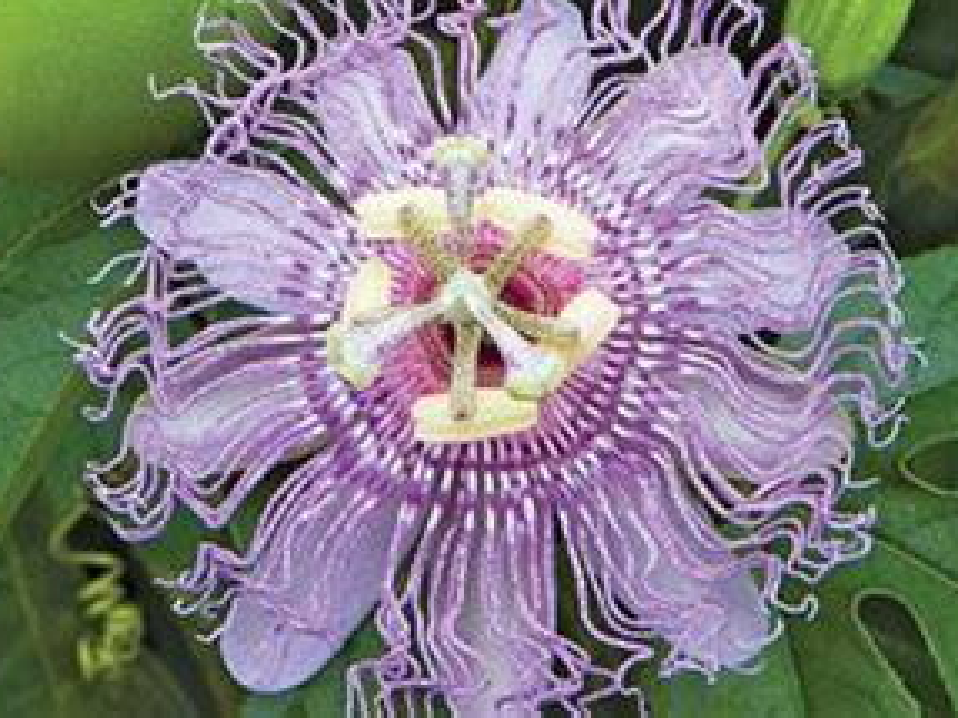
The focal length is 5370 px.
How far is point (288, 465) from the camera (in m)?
0.483
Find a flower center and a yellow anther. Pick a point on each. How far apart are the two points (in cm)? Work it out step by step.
Flower center: at (472, 295), depth ≈ 46.7 cm
Yellow anther: at (529, 212), depth ≈ 47.7 cm
Gap across the image ≈ 0.9 cm
Depth gap = 47.7 − 46.7 = 1.0 cm
Distance = √(gap across the image² + depth gap²) = √(0.9² + 1.0²) = 1.3 cm
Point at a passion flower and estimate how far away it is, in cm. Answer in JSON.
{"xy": [502, 328], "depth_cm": 46.7}
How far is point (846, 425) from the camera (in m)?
0.476
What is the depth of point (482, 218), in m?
0.477
